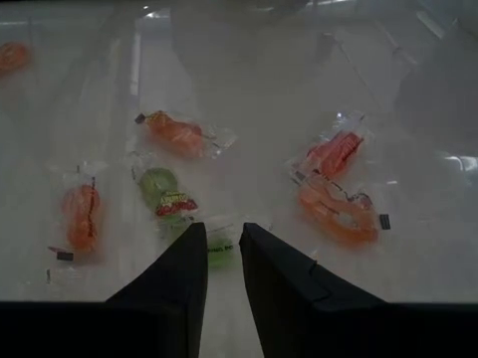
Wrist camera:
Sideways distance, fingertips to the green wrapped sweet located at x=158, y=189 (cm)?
I'd say 4 centimetres left.

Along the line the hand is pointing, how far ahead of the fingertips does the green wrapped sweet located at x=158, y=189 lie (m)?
0.10 metres.

